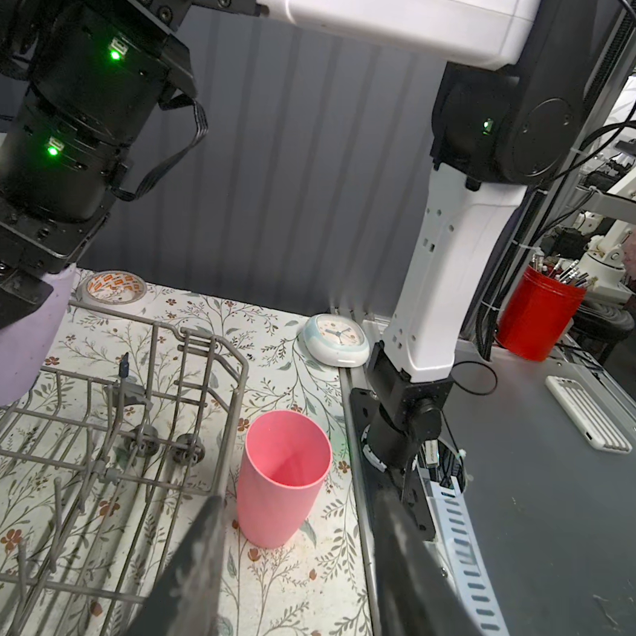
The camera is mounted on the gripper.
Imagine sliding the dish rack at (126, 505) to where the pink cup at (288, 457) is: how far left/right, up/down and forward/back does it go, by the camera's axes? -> 15.3 cm right / 3.0 cm up / 3.2 cm forward.
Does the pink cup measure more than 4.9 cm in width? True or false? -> True.
